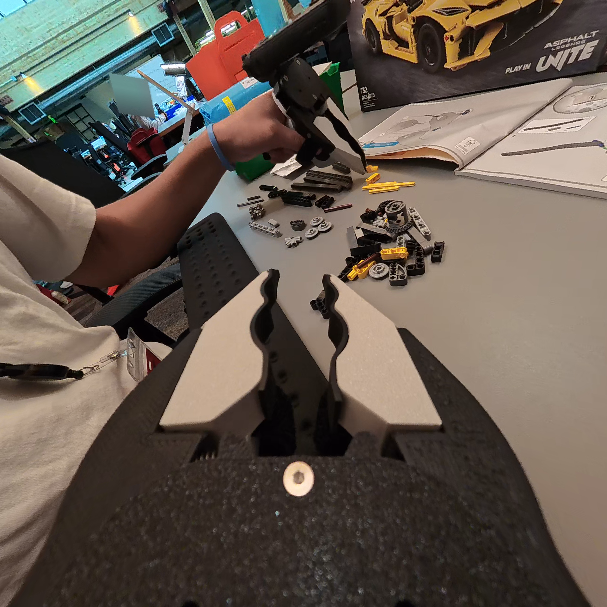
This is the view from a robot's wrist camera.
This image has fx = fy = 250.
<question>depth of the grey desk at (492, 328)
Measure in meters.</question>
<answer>0.176 m.</answer>
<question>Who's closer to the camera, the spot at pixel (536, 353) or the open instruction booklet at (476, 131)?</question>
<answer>Closer: the spot at pixel (536, 353)</answer>
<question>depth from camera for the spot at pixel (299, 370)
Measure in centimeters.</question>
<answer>Close to 19.5 cm.</answer>
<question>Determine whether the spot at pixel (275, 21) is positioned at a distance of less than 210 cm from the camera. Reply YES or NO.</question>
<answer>NO</answer>
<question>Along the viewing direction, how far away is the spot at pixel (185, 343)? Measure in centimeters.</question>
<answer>Approximately 8.7 cm.</answer>
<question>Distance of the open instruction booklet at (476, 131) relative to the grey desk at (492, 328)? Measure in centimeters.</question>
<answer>Best guess: 26.9 cm.</answer>
